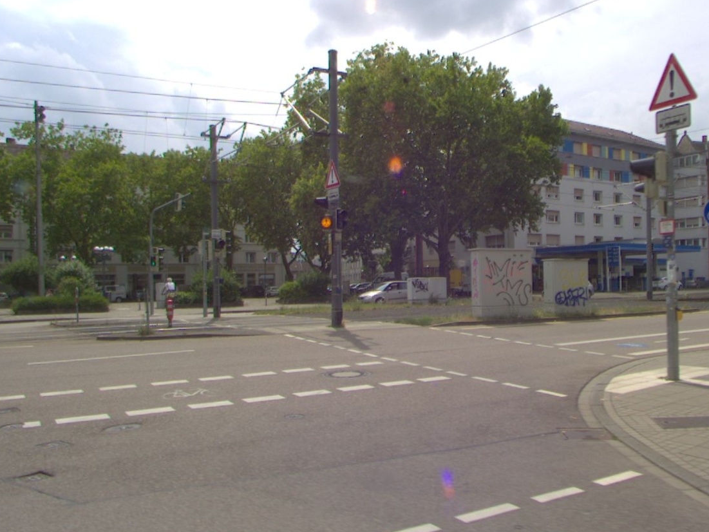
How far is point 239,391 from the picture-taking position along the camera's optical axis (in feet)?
28.7

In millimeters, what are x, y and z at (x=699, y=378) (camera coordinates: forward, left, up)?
(8895, -5104, -1600)

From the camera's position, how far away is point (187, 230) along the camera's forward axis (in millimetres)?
80907

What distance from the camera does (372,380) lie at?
9492 mm

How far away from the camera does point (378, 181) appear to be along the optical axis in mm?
48089

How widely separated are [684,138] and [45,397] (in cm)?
942

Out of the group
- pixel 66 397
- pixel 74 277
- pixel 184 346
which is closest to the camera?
pixel 66 397

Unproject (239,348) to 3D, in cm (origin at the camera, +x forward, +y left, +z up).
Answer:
(1351, 237, -167)

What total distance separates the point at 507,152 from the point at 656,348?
117ft

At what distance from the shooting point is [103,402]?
26.5ft

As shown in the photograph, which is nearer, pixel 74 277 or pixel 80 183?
pixel 74 277

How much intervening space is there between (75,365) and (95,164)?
59119 millimetres

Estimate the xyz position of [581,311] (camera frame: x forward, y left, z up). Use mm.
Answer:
(20463, -7585, -1448)

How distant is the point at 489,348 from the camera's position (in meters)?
13.1

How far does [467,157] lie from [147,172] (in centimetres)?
3813

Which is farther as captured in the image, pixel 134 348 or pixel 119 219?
pixel 119 219

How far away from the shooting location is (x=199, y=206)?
2689 inches

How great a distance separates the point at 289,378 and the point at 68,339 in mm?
8653

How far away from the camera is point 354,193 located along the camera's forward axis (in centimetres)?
5187

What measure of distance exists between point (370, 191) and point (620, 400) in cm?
4269

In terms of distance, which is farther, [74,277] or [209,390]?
[74,277]

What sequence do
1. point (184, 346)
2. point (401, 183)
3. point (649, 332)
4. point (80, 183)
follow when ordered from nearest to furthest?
point (184, 346)
point (649, 332)
point (401, 183)
point (80, 183)

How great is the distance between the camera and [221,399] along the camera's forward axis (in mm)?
8255
